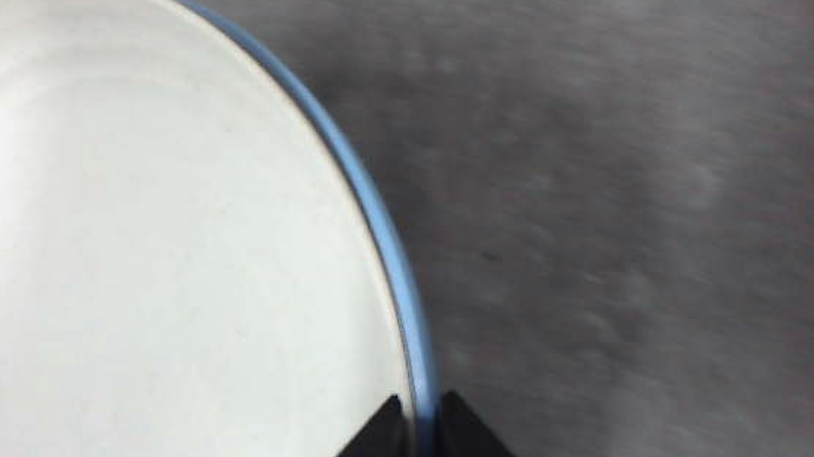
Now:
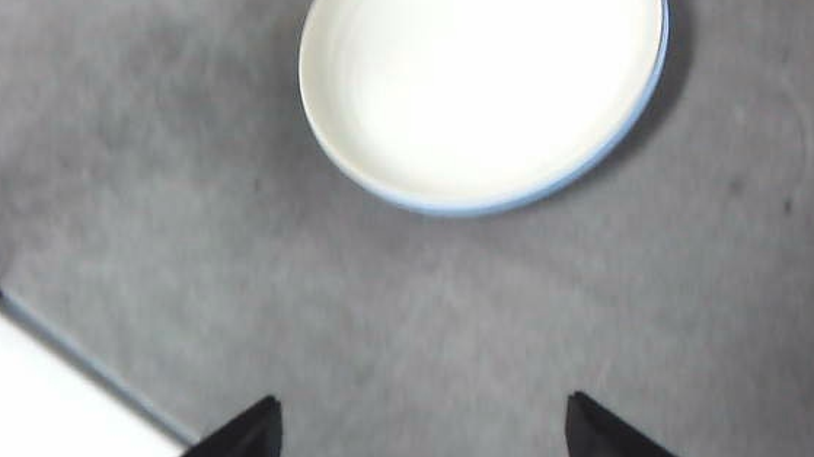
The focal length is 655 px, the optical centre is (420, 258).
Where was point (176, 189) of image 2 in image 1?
out of view
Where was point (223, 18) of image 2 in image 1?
out of view
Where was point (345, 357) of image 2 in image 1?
out of view
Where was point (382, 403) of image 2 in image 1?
out of view
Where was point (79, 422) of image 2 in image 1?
out of view
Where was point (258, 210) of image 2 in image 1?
out of view
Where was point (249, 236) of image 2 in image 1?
out of view
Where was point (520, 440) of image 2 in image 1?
out of view
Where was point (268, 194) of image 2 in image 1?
out of view
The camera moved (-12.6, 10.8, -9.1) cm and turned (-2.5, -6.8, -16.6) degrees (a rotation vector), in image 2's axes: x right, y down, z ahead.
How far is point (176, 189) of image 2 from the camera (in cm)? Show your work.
Same point in image 1: out of view, so can't triangulate
Depth by eye ≈ 44.6 cm
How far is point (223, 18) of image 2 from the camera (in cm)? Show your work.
Same point in image 1: out of view, so can't triangulate
Depth by eye ≈ 48.0 cm
